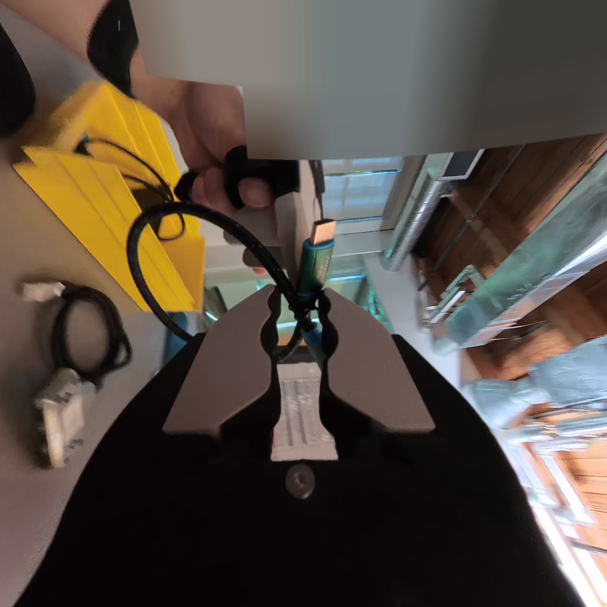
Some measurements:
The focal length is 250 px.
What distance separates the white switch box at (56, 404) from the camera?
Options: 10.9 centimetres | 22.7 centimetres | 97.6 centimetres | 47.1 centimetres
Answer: 22.7 centimetres
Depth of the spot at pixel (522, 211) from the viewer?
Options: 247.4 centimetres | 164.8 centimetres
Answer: 247.4 centimetres
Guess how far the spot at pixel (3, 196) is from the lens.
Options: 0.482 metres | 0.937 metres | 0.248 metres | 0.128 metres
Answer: 0.248 metres
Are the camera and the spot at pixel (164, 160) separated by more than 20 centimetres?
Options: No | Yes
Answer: Yes
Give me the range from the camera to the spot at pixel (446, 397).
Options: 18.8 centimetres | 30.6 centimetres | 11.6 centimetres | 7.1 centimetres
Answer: 7.1 centimetres
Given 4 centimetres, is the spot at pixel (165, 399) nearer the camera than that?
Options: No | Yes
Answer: No
